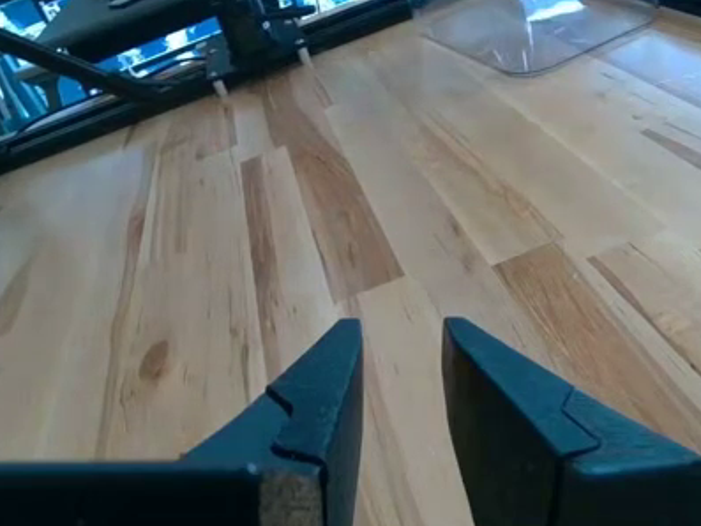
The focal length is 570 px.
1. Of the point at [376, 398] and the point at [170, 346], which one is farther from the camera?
The point at [170, 346] is the farther one.
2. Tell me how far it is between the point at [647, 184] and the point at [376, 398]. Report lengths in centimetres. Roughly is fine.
It's about 20 centimeters.
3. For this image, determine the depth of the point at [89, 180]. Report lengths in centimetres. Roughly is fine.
About 59 centimeters.
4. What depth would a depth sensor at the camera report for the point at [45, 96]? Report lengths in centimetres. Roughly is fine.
The point at [45, 96] sits about 76 centimeters away.
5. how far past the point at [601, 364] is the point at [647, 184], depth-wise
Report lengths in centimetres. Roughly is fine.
Just about 8 centimeters.
